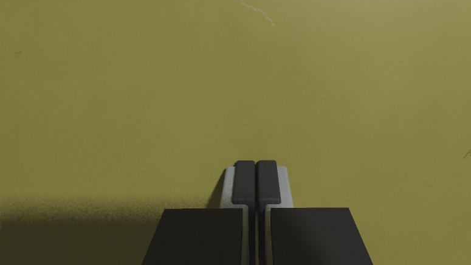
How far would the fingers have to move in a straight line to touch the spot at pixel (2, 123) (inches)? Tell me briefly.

Roughly 3.2 inches.

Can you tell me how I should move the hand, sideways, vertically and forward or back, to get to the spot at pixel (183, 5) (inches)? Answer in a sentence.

I'd say 0.8 inches to the left, 2.2 inches up and 0.2 inches forward.

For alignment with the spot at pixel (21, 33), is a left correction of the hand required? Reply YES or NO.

YES

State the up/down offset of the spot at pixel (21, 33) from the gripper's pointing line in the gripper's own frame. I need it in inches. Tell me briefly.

Around 1.9 inches up, I think.

